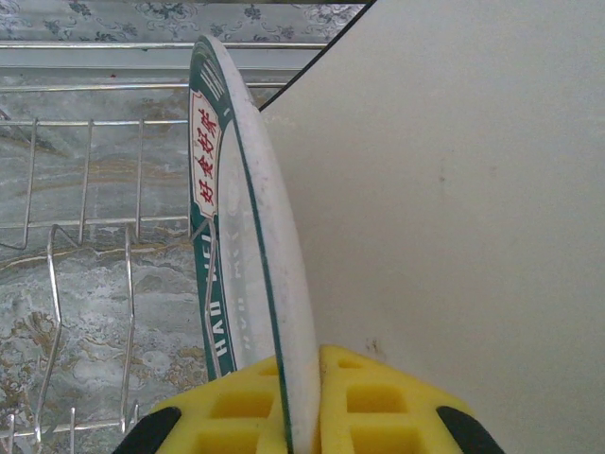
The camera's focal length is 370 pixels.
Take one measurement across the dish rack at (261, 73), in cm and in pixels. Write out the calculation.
Physical size ≈ 19.1 cm
Edge pixels: (94, 118), (94, 428)
Apparent size = 428 - 118 = 310 px
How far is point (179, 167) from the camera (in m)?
0.247
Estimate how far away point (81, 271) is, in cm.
22.9
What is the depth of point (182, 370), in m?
0.224
